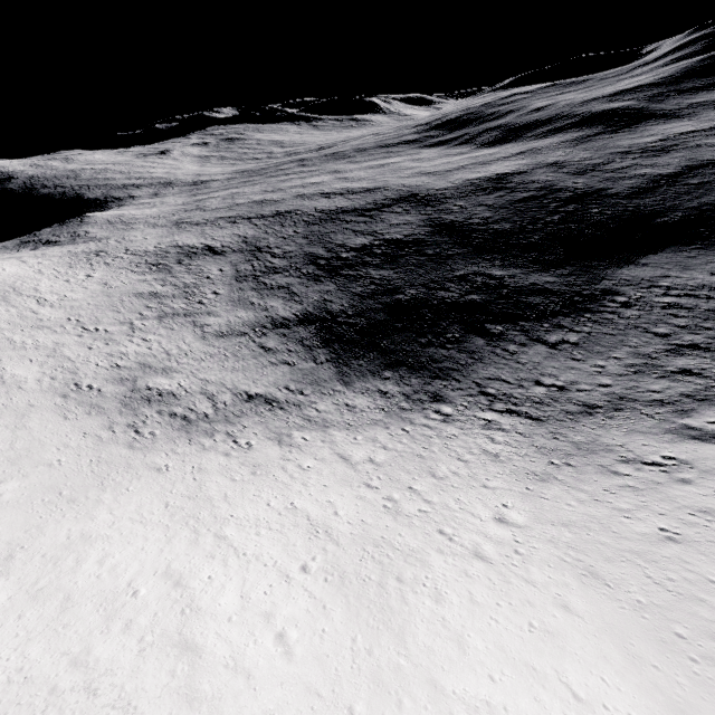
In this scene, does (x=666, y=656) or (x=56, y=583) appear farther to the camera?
(x=56, y=583)

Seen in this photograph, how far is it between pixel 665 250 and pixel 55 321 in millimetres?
70433

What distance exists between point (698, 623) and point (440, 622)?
957cm

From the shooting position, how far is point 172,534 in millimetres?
20203

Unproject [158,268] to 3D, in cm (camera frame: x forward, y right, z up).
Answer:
(5719, -3190, 1421)

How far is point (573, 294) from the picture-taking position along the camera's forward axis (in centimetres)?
4003

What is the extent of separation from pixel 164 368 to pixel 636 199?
2575 inches

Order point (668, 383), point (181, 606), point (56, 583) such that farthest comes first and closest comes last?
1. point (668, 383)
2. point (56, 583)
3. point (181, 606)

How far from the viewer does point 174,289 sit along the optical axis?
168 ft

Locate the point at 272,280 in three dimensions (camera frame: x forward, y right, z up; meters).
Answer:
(53.28, -12.74, 11.41)

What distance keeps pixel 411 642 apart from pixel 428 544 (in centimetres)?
552

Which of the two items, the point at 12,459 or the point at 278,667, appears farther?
the point at 12,459

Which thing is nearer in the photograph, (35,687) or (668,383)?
(35,687)

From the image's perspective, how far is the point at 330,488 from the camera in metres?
23.8

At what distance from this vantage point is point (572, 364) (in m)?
31.8

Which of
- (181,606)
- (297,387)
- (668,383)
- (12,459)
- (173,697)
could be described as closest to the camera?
(173,697)

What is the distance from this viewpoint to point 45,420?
1122 inches

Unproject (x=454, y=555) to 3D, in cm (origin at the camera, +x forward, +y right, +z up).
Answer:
(1770, 479, -982)

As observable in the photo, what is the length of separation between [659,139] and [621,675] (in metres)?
91.9

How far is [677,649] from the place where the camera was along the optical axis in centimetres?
1267

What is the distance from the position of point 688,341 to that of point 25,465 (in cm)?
5137

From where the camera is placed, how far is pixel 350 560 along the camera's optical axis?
17.8 m

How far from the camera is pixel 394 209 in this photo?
71.1 meters
